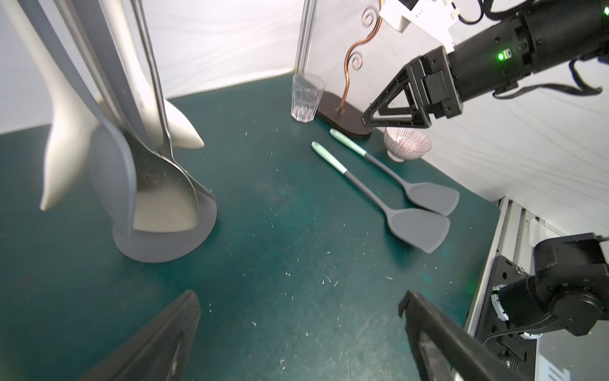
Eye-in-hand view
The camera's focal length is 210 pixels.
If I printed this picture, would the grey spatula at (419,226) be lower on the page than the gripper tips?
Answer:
No.
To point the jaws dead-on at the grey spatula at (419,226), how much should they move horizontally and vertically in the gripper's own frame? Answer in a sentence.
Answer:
The alignment correction needed for the grey spatula at (419,226) in the gripper frame is 209 mm right and 145 mm down.
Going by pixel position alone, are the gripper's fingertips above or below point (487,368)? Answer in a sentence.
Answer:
In the image, the gripper's fingertips are above point (487,368).
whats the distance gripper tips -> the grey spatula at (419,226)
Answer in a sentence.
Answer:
The grey spatula at (419,226) sits 350 mm from the gripper's fingertips.
